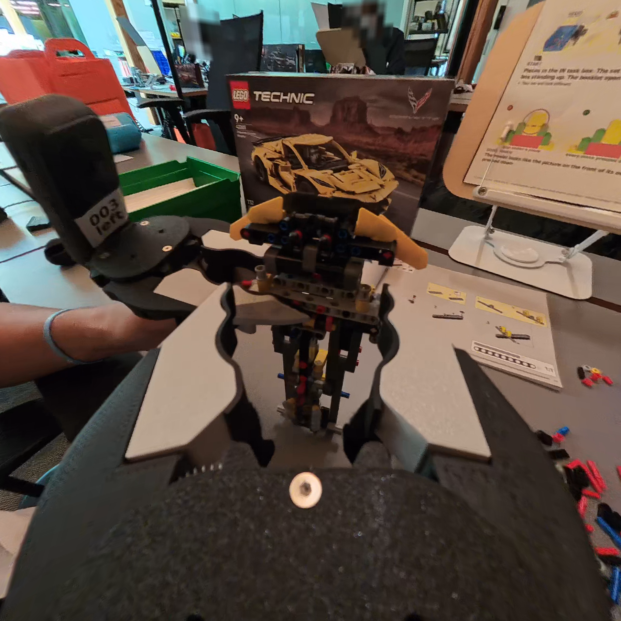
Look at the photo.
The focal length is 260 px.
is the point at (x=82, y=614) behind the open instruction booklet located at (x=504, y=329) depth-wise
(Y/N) N
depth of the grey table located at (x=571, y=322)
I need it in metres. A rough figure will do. It's 0.39 metres away.
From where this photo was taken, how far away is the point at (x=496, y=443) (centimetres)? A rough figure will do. Estimated at 6 centimetres.
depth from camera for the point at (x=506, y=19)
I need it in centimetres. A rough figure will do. Its depth is about 240 centimetres.
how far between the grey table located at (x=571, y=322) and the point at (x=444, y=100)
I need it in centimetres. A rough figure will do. Roughly 37 centimetres in a straight line.
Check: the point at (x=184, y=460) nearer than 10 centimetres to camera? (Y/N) Y
